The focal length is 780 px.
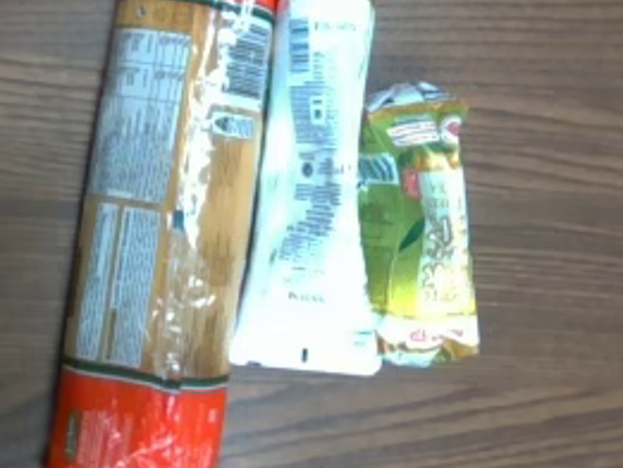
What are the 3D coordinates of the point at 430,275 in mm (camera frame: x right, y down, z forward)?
(57, 20, 382)

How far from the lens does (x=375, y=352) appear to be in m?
0.393

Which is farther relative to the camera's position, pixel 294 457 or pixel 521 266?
pixel 521 266

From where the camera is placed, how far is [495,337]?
1.467 ft

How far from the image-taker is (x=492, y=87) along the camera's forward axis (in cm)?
43.8

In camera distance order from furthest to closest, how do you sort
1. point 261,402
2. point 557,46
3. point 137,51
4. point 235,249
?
point 557,46 > point 261,402 > point 235,249 > point 137,51

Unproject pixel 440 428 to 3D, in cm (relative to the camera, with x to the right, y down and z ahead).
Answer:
(7.0, 10.7, 44.2)

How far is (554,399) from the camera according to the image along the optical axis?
0.459 meters

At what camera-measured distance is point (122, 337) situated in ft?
1.173

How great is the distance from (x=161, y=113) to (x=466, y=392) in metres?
0.230

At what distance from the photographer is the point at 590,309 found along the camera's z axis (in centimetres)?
46.1

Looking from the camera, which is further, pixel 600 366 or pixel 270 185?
pixel 600 366

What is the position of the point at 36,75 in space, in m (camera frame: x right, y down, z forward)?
(-0.137, -0.079, 0.374)

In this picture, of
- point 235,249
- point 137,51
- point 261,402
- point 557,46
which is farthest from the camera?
point 557,46

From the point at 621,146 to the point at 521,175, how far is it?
0.065 metres

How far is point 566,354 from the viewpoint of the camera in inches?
18.06

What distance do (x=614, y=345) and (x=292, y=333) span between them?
0.201 metres

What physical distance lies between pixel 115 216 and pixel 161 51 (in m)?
0.080

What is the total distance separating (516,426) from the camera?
0.453 m

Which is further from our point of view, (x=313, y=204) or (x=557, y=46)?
(x=557, y=46)

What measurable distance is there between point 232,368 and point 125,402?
2.70 inches

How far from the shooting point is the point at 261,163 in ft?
1.243

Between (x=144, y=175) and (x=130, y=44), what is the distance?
0.063m
